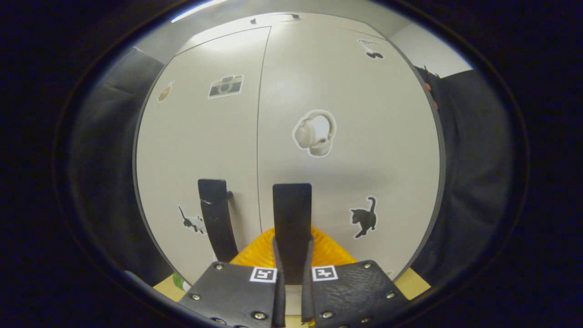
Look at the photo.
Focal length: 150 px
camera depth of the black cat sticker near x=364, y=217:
14.3 cm.
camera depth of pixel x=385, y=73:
13.5 cm.
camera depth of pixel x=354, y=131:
14.1 cm.
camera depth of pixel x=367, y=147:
14.1 cm.
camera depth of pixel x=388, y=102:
13.7 cm.
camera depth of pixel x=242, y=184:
14.9 cm.
